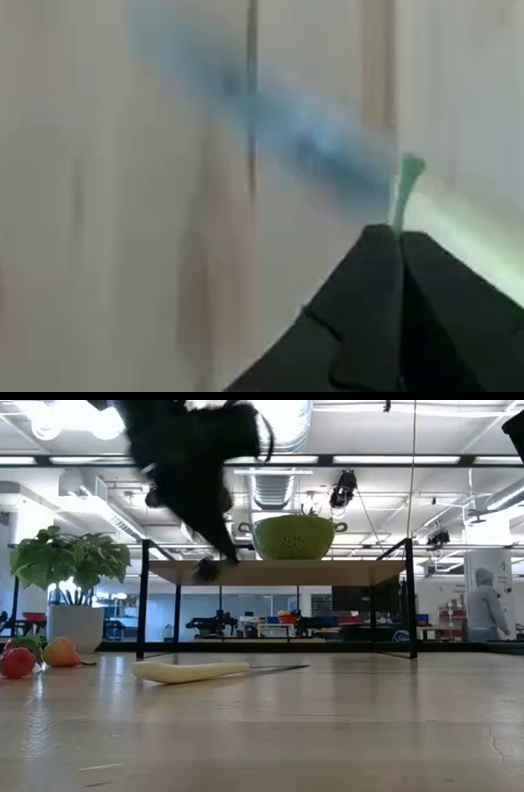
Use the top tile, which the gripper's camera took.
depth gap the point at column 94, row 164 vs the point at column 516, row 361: 6.0 in
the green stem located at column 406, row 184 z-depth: 7.7 in
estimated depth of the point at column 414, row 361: 3.4 in
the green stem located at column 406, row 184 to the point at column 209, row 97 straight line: 2.6 in
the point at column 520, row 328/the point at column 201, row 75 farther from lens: the point at column 201, row 75
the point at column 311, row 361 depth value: 2.6 in
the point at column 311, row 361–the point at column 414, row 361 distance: 1.0 in
